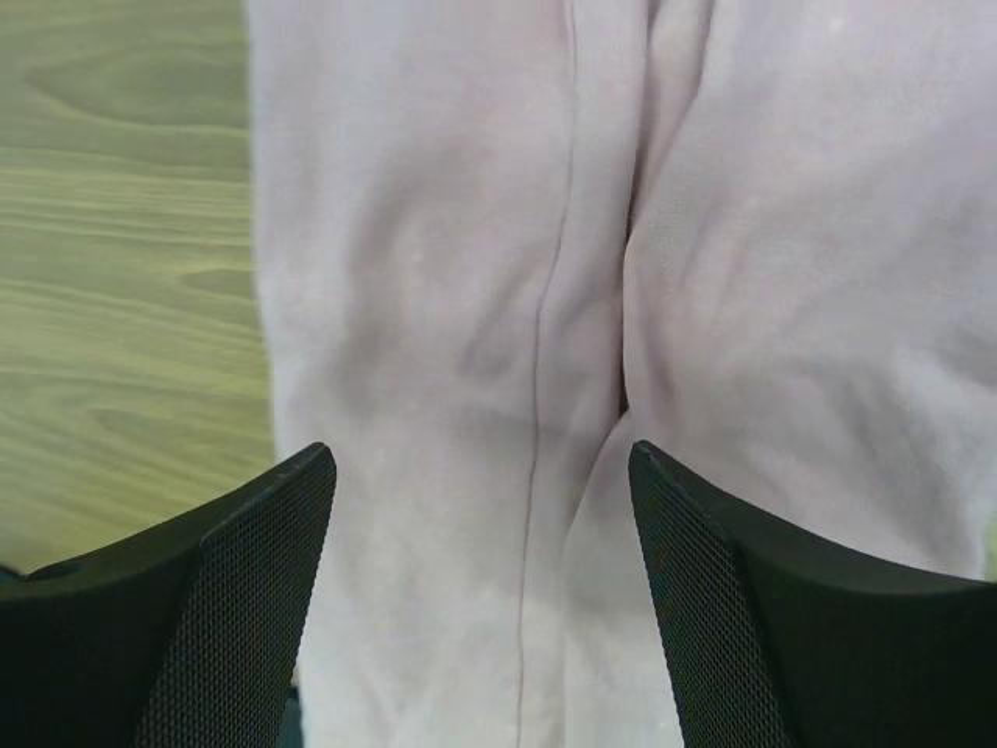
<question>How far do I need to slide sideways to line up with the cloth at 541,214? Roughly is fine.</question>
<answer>The side-to-side move that centers the gripper on the cloth at 541,214 is 2 centimeters to the right.</answer>
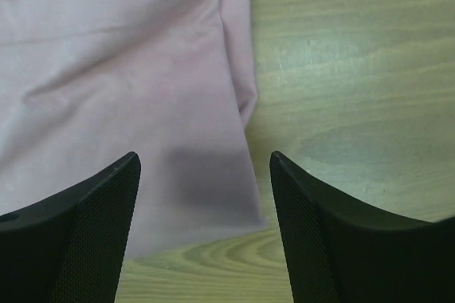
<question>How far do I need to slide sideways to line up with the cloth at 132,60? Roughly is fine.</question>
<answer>The side-to-side move that centers the gripper on the cloth at 132,60 is 5 centimeters to the left.</answer>
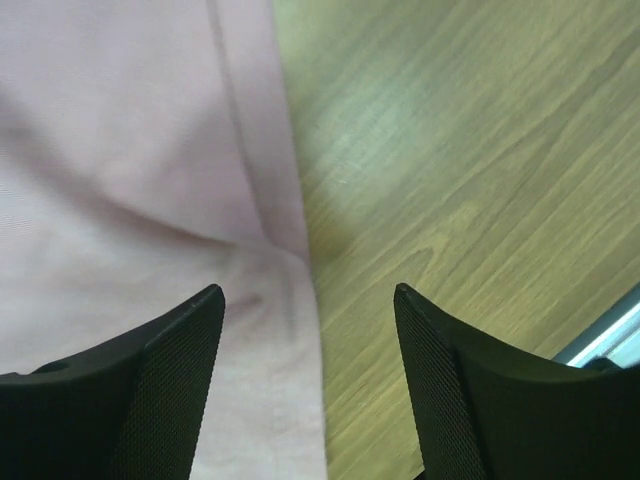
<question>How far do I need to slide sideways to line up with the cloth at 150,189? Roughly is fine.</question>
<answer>The side-to-side move that centers the gripper on the cloth at 150,189 is 6 centimeters to the left.</answer>
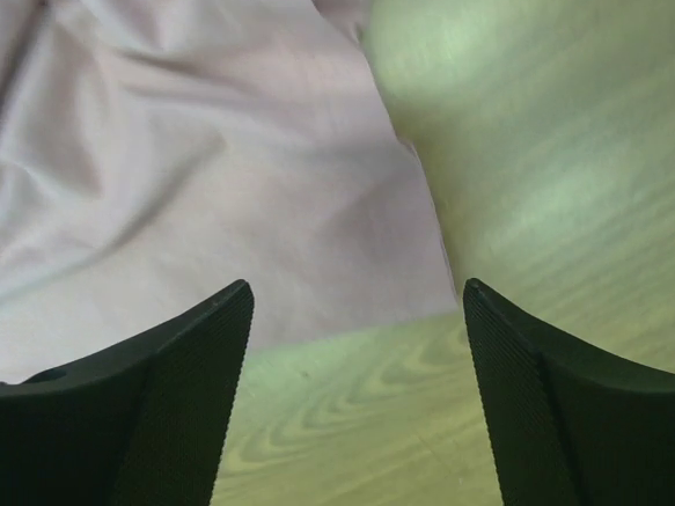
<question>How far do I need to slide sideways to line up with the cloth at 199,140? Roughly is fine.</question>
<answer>The side-to-side move that centers the gripper on the cloth at 199,140 is 7 centimeters to the left.</answer>
